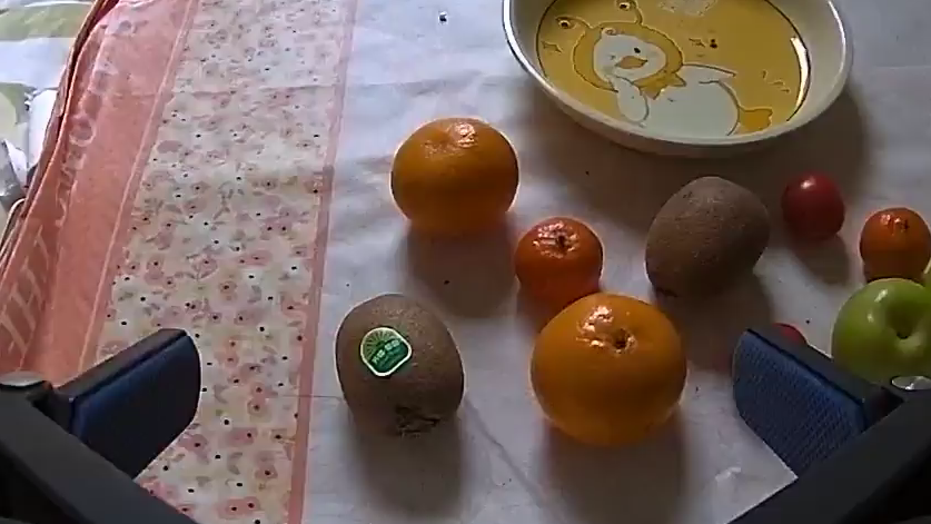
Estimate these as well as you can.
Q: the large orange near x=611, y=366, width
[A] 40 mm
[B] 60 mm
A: B
